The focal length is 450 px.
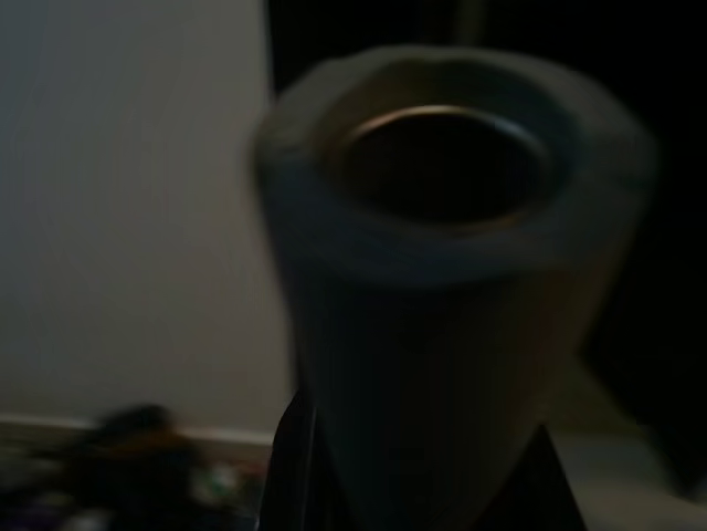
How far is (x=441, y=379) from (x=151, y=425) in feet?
3.057

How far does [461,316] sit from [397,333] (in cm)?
1.9

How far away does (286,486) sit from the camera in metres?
0.062

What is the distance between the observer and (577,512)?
6.2 cm

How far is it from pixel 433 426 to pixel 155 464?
36.72 inches

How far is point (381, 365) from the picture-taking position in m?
0.080

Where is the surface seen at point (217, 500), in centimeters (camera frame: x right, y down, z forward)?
(-26.2, 45.9, 85.6)

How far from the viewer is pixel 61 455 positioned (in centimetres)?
89.2

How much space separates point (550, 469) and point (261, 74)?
541 millimetres

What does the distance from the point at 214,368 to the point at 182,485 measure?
9.23 inches

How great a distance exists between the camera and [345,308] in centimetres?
9.3

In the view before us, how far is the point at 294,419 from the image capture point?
0.238ft

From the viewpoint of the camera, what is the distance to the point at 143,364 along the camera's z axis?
2.717 ft

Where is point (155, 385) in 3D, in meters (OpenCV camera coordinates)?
(-0.381, 0.238, 0.857)

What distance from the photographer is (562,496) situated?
64 mm

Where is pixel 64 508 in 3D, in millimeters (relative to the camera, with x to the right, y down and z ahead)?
(-543, 464, 840)

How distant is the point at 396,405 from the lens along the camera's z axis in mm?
74
